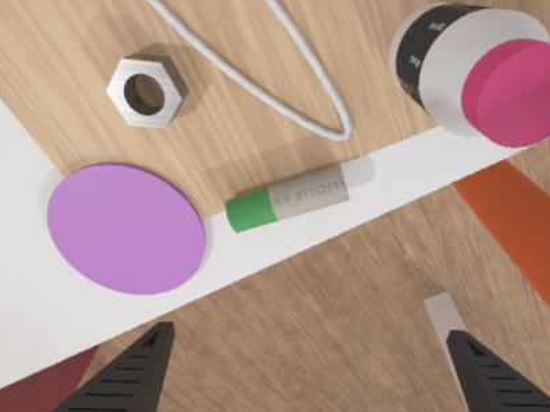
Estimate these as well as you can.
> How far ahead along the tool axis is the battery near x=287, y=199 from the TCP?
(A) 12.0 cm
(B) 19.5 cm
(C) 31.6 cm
(A) 12.0 cm
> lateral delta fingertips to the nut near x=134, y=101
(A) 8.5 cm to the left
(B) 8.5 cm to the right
(A) 8.5 cm to the left
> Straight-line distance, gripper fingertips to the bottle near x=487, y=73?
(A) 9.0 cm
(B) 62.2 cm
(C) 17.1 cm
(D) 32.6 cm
(A) 9.0 cm
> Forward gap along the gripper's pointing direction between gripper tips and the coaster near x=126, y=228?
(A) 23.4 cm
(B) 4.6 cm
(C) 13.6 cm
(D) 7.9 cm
(C) 13.6 cm
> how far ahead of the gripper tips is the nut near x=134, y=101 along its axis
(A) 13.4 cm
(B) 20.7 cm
(A) 13.4 cm
